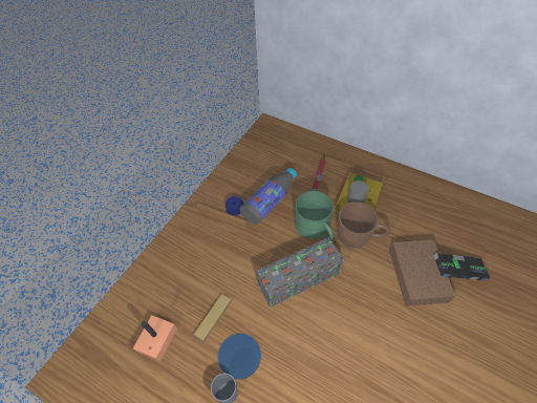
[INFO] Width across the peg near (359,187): 4.3 centimeters
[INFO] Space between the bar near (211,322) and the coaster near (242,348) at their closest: 3.5 centimeters
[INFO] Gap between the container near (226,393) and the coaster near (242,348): 0.7 centimeters
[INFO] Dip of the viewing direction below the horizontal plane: 54°
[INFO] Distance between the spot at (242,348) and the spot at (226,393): 8.5 centimeters
